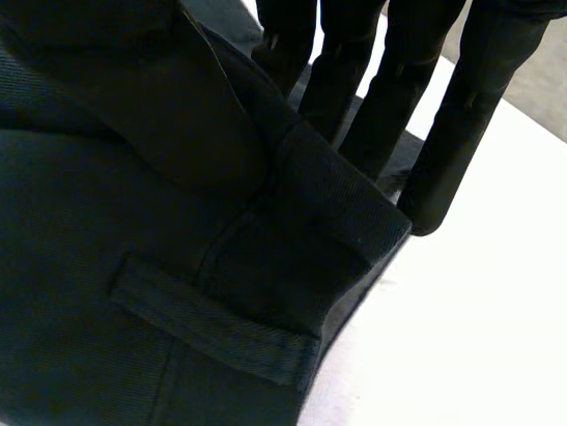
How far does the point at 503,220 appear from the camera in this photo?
347mm

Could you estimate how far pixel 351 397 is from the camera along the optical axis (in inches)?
7.41

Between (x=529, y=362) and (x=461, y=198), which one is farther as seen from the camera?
(x=461, y=198)

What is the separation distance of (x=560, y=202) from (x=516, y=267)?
163 millimetres

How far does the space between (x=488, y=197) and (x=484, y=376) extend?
0.620 feet

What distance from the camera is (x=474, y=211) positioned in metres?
0.336

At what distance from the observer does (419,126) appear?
408 millimetres

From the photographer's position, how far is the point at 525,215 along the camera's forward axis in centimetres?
36.7

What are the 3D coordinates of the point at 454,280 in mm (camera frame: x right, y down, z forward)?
(115, 45, 271)

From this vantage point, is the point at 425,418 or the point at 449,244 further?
the point at 449,244

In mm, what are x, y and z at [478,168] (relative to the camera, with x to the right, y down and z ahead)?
(191, -44, 395)

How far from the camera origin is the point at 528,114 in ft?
1.916

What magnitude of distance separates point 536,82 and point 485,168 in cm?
26.5

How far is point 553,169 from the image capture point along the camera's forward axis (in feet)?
1.544

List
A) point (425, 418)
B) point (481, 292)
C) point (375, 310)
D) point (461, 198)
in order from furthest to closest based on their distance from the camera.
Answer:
1. point (461, 198)
2. point (481, 292)
3. point (375, 310)
4. point (425, 418)

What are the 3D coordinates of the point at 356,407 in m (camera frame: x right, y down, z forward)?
(0.034, 0.090, 0.186)

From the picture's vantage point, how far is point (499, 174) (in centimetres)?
40.4

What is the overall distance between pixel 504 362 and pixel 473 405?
0.045 metres

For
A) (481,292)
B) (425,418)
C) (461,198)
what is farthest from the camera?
(461,198)

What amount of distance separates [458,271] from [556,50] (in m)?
0.442

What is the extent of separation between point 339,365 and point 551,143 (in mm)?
499

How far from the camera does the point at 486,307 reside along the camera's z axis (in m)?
0.264

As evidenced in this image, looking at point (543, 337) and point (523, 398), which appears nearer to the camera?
point (523, 398)
